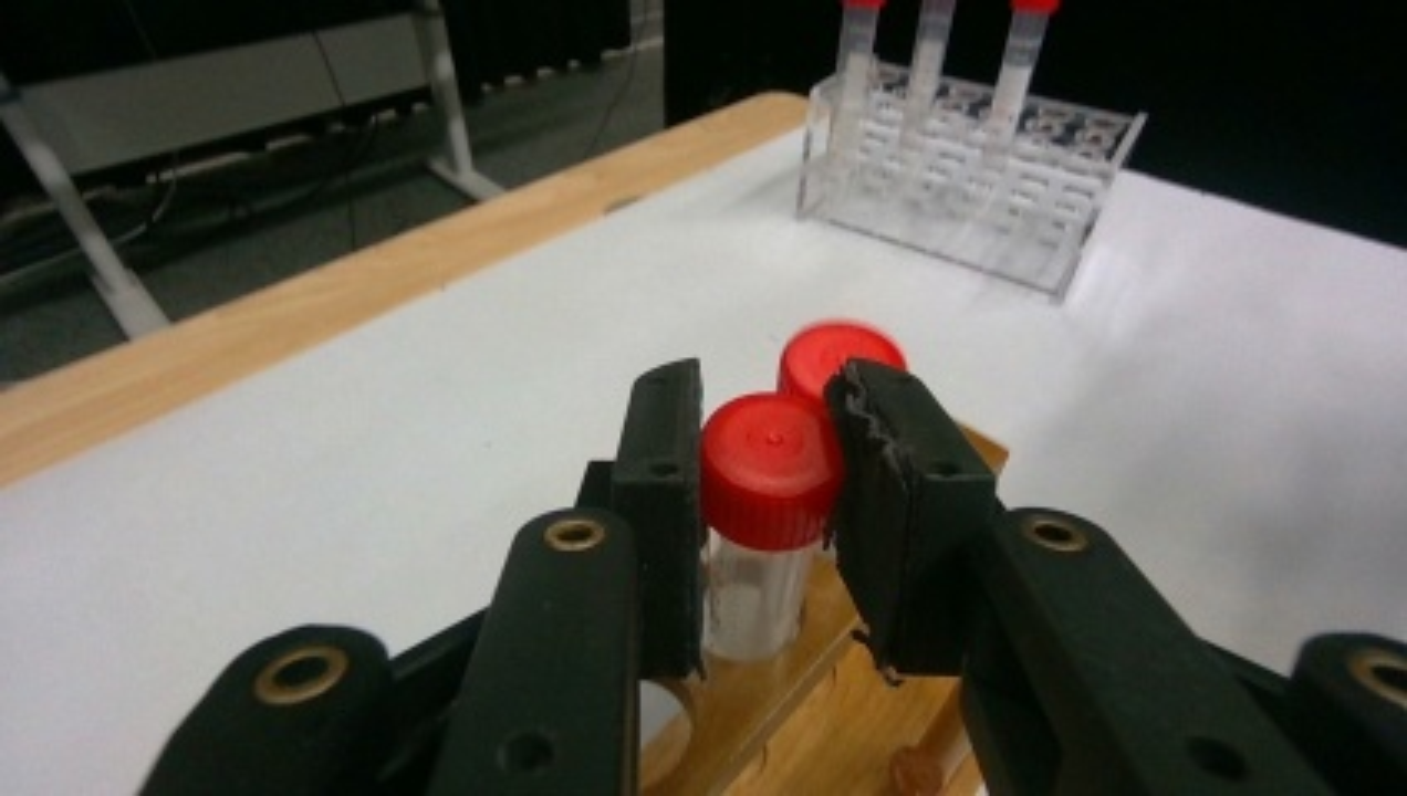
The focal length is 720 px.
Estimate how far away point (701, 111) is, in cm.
146.0
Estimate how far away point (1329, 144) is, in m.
0.721
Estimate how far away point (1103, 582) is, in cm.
6.3
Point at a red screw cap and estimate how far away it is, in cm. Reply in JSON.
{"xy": [768, 449], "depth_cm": 8.6}
